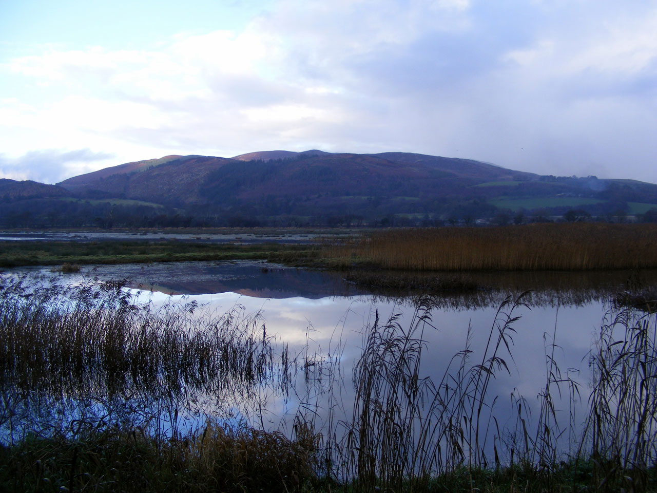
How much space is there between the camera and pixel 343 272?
67.1ft

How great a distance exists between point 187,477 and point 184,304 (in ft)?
26.3

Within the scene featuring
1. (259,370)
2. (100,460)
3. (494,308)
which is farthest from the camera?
(494,308)

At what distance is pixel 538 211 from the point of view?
66375 millimetres

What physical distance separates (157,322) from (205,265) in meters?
15.3

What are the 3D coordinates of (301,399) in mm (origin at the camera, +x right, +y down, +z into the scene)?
(-365, 2069, 6332)

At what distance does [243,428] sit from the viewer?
188 inches

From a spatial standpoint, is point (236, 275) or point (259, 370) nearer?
point (259, 370)

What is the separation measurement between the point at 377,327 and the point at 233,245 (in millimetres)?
30239

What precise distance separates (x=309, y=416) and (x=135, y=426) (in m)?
1.99

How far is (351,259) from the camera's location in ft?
73.6

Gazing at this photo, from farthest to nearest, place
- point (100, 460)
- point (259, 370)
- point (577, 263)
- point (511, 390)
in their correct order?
point (577, 263) > point (259, 370) > point (511, 390) > point (100, 460)

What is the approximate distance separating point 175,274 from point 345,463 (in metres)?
17.0

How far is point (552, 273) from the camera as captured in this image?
1830 cm

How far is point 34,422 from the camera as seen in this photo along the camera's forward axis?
478 cm

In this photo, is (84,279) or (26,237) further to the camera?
(26,237)

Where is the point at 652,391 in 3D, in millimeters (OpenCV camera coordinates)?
(3741, 1676, 5402)

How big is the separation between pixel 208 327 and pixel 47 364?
273 centimetres

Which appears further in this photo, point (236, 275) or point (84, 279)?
point (236, 275)

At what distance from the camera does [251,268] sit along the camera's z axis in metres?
22.2

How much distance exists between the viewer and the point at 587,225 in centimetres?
2592

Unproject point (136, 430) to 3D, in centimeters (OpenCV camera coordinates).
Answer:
(-200, 192, 488)

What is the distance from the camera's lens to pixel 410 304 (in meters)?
12.3
